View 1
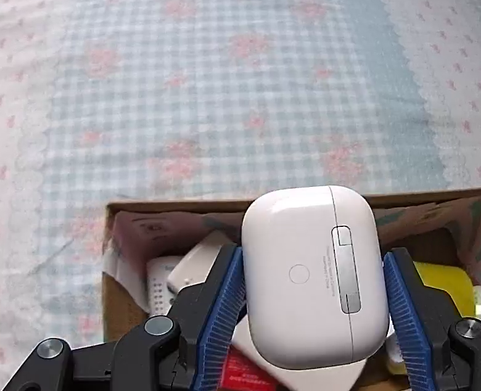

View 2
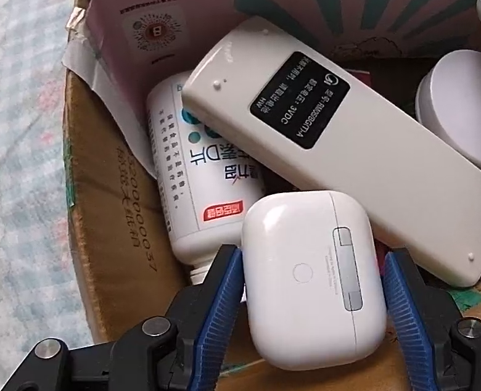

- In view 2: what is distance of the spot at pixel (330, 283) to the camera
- approx. 10.7cm
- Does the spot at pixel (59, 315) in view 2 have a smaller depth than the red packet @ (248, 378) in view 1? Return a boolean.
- true
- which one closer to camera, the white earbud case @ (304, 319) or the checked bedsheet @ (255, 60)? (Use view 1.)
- the white earbud case
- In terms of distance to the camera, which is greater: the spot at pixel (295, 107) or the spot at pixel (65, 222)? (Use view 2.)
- the spot at pixel (65, 222)
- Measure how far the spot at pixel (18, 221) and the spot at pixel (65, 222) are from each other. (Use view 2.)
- approx. 4.0cm
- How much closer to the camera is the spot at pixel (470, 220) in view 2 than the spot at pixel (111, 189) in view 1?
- 23.5cm
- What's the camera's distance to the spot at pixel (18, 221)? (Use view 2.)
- approx. 22.5cm
